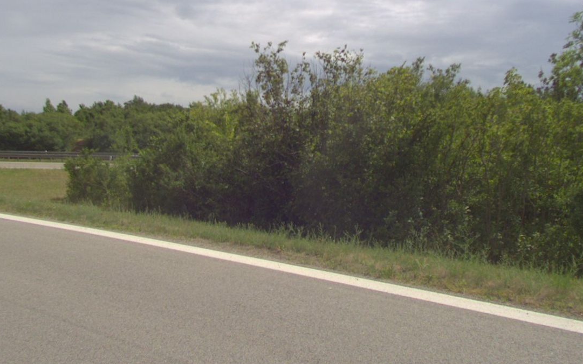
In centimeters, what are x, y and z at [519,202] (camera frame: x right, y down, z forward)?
(543, 46, 1319)

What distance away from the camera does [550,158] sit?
37.5 feet

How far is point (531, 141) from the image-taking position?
1176 cm

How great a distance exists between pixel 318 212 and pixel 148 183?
8195mm

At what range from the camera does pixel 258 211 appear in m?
14.3

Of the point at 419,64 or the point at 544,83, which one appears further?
the point at 544,83

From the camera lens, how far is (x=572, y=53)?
17.6m

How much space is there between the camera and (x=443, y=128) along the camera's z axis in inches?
458

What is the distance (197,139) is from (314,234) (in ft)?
23.8

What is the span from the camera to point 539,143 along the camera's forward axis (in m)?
11.8

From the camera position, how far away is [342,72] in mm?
14061

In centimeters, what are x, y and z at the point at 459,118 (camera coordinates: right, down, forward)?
(337, -124, 1090)

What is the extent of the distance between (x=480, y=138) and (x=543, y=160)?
54.6 inches

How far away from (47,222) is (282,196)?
5.71m

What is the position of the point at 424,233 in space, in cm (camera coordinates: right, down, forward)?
(297, 111, 1239)

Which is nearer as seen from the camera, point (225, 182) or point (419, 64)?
point (419, 64)

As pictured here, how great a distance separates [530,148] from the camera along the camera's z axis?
11.6 metres

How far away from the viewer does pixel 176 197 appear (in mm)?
15515

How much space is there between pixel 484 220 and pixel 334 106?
4.63 metres

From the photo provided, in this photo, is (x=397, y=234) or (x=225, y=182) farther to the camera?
(x=225, y=182)

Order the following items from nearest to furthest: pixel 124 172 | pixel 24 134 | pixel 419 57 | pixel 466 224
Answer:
pixel 466 224
pixel 419 57
pixel 124 172
pixel 24 134

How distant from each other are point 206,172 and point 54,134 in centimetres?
5877

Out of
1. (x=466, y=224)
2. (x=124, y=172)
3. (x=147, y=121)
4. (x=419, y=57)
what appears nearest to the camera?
(x=466, y=224)
